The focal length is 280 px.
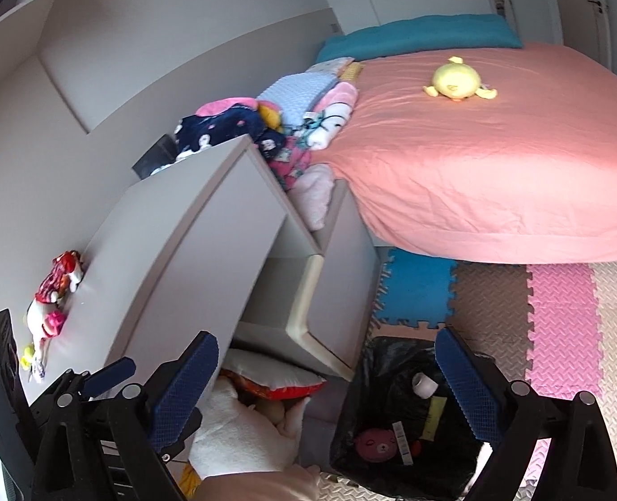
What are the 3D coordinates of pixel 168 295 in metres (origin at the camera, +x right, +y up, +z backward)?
(-0.164, -0.051, -0.287)

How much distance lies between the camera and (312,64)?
1.513 m

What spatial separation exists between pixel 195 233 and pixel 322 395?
2.327 ft

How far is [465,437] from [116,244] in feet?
2.798

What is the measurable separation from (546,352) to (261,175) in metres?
0.885

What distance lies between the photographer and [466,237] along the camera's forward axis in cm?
72.1

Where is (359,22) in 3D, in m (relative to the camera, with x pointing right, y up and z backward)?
(0.431, 2.164, -1.895)

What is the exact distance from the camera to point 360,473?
437mm

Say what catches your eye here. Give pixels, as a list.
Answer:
- small doll [55, 295]

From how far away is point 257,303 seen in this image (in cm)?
59.0

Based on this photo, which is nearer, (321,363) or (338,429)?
(338,429)

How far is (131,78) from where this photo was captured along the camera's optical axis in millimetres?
582

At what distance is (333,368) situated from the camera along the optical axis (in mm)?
688

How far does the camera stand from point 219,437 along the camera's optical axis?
20.45 inches

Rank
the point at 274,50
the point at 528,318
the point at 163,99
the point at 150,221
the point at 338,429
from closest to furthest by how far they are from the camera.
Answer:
the point at 150,221 → the point at 338,429 → the point at 528,318 → the point at 163,99 → the point at 274,50

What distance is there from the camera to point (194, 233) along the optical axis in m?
0.325

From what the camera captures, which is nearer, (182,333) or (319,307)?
(182,333)

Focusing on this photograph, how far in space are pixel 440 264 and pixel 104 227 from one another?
1.040 m
